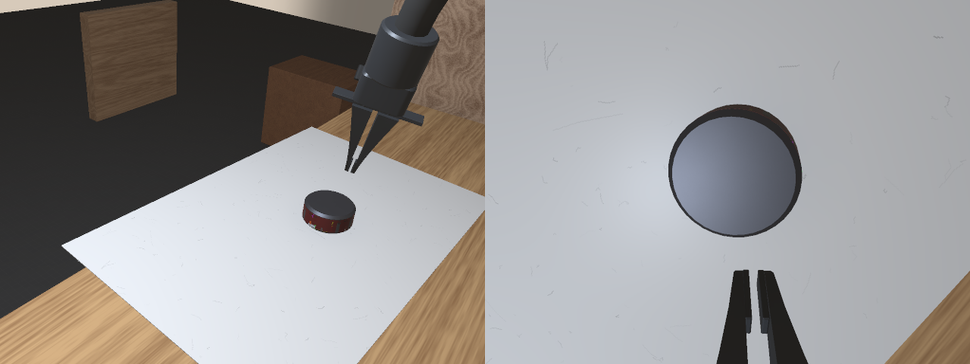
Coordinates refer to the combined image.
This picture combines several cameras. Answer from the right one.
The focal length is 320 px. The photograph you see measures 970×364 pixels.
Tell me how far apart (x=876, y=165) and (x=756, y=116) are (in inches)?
3.68

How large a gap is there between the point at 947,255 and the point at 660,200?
215 millimetres

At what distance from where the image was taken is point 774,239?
0.24 meters

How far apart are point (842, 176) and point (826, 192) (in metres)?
0.02

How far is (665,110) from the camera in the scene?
22.3 cm

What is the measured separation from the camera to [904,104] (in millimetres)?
199

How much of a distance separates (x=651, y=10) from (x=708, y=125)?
0.09 meters

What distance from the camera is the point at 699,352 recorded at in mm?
294

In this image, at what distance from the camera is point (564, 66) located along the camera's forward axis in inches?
8.81

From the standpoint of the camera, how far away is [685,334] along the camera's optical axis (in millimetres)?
289

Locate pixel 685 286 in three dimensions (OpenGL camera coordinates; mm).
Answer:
(-36, -90, -272)

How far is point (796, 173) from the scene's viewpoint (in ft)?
0.62

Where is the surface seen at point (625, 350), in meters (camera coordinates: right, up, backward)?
(-0.098, -0.164, -0.308)

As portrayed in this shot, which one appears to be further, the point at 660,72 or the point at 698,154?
the point at 660,72

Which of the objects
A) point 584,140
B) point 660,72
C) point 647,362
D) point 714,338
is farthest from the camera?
point 647,362

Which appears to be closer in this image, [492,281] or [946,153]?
[946,153]

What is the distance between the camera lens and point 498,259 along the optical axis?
0.962ft
